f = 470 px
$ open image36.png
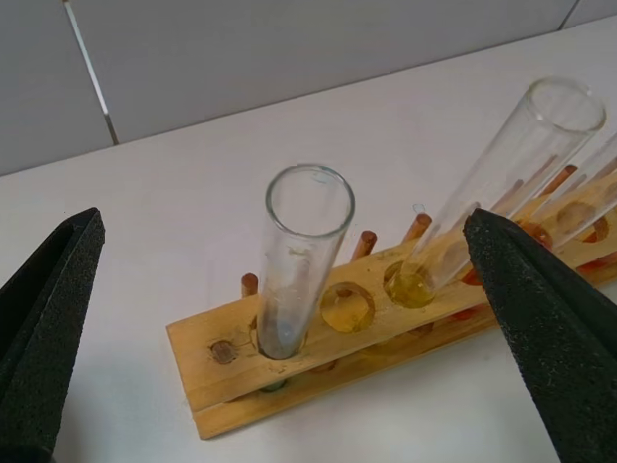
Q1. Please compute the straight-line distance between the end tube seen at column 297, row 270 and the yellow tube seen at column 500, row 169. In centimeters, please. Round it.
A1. About 6 cm

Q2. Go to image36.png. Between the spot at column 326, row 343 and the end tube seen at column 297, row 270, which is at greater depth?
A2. The spot at column 326, row 343

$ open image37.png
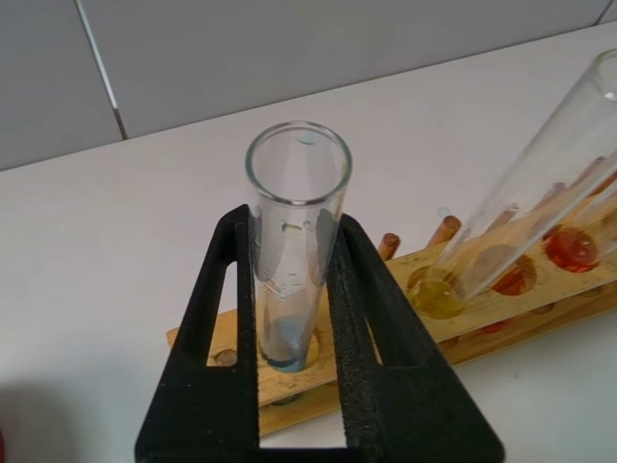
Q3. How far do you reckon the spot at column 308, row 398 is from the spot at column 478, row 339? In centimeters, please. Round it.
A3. About 10 cm

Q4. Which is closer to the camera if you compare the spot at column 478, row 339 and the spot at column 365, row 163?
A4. The spot at column 478, row 339

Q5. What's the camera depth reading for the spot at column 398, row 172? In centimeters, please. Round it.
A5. About 33 cm

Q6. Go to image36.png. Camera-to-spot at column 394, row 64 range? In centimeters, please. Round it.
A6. About 40 cm

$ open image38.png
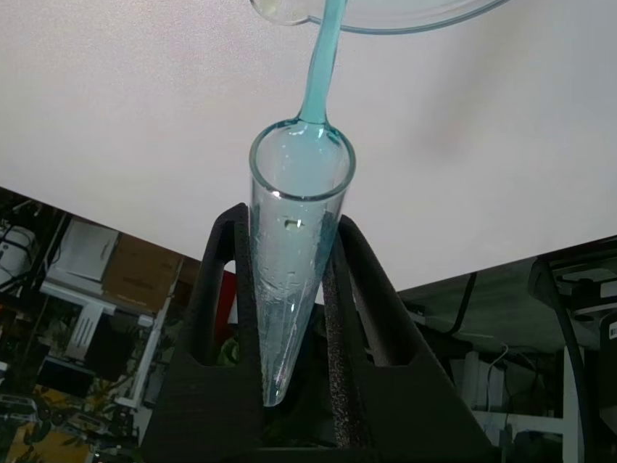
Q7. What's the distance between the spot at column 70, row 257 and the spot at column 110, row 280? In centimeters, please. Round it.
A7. About 34 cm

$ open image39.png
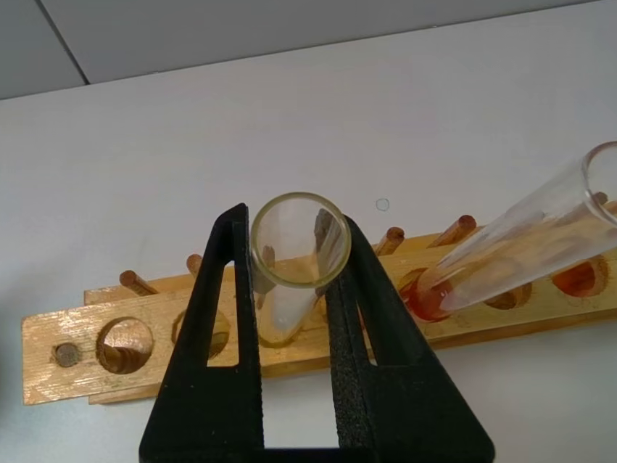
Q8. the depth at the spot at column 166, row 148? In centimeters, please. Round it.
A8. About 31 cm

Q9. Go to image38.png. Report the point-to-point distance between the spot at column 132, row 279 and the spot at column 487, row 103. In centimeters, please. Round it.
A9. About 231 cm

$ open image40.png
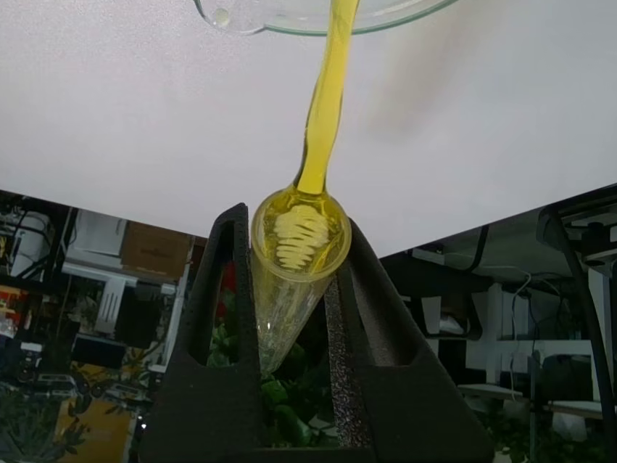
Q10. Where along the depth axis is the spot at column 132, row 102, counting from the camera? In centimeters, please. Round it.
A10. About 24 cm

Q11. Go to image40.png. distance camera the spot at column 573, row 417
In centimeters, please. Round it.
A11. About 284 cm

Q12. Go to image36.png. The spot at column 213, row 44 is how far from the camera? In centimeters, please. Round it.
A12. About 31 cm

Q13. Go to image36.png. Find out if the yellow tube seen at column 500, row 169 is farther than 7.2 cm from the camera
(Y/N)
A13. Y

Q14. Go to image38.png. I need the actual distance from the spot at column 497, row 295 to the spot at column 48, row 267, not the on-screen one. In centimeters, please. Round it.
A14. About 224 cm

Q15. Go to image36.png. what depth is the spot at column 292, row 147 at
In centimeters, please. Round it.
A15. About 36 cm

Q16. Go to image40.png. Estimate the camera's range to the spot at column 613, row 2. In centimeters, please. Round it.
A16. About 16 cm

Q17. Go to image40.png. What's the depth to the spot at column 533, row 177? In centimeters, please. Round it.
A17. About 28 cm

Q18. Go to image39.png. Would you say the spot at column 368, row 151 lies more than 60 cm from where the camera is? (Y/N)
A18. N

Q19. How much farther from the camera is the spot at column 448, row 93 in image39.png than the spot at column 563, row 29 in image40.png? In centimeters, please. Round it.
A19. 16 cm

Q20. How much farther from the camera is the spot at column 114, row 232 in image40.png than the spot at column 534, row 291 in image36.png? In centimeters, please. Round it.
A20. 238 cm

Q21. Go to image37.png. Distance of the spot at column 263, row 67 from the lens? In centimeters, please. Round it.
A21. About 33 cm

